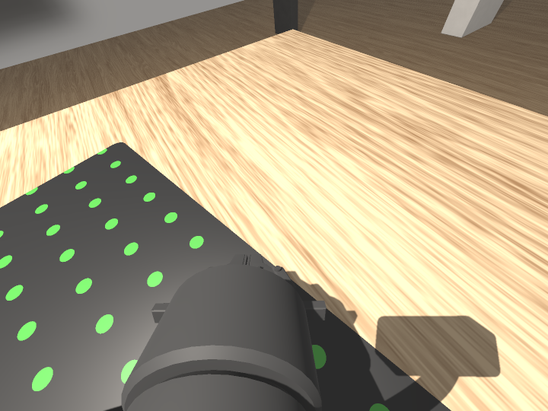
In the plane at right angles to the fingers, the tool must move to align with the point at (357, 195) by 12.4 cm to the right and 1.3 cm up.
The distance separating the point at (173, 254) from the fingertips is 12.1 cm.
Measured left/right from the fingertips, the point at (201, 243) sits 6.3 cm to the left.
